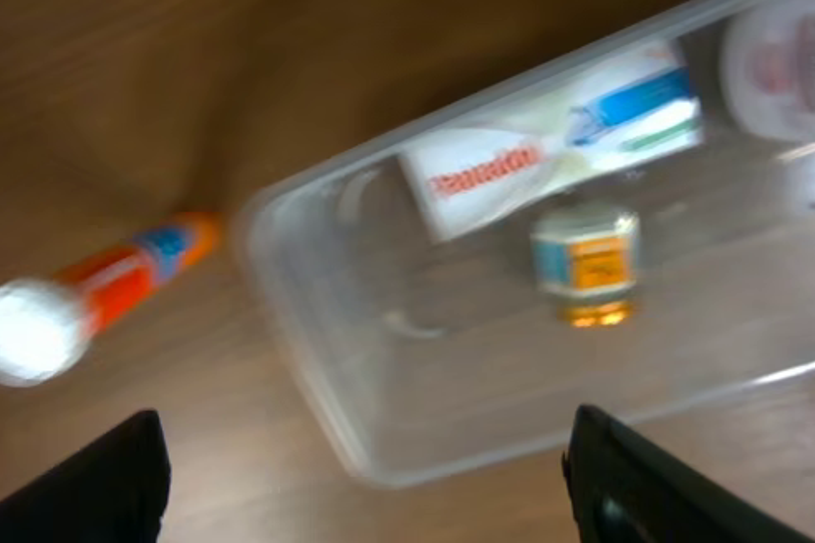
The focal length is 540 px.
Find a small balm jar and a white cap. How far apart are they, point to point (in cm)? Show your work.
Small balm jar: pixel (587, 234), depth ~ 24.1 cm
White cap: pixel (24, 321), depth ~ 17.7 cm
Difference across the image ~ 21.5 cm
Depth difference = 24.1 - 17.7 = 6.4 cm
Straight-line distance = sqrt(difference across the image**2 + depth difference**2) = sqrt(21.5**2 + 6.4**2) = 22.4 cm
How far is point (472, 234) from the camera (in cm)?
29.0
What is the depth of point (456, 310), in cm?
30.3
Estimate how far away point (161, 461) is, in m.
0.09
